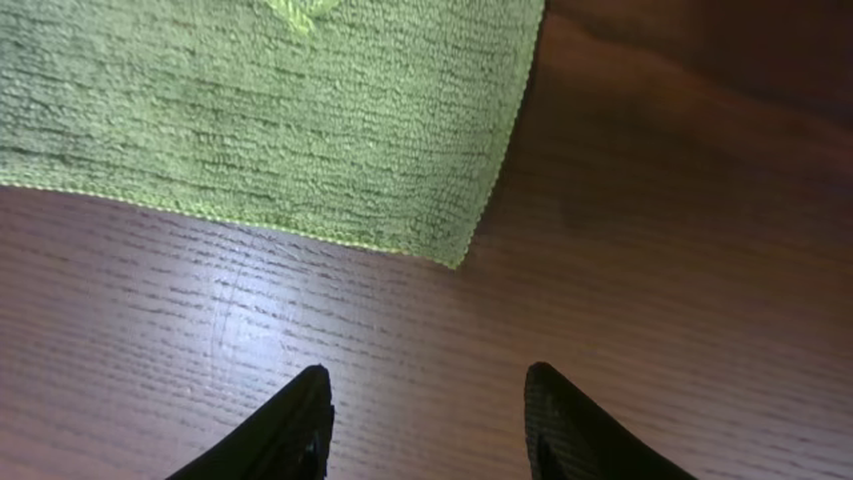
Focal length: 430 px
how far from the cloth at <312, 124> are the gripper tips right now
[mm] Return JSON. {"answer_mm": 80}
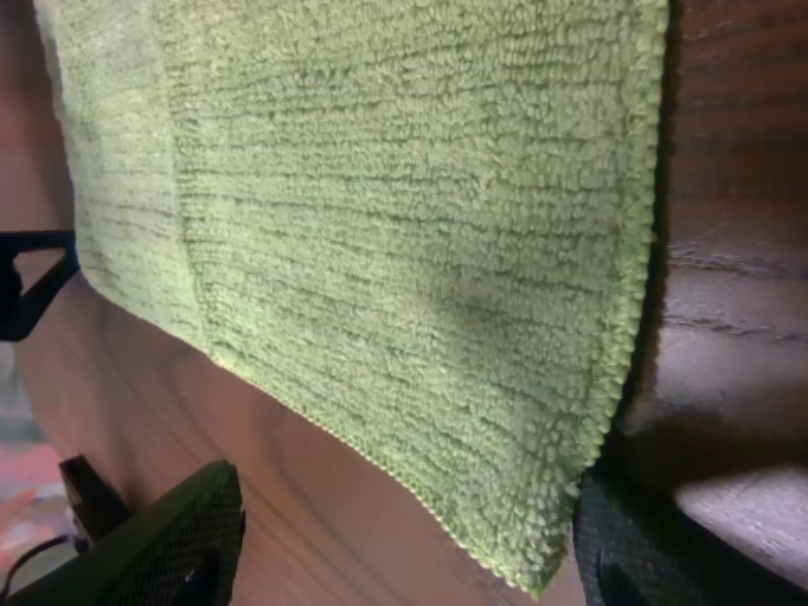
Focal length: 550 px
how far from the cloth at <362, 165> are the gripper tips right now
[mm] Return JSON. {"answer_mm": 66}
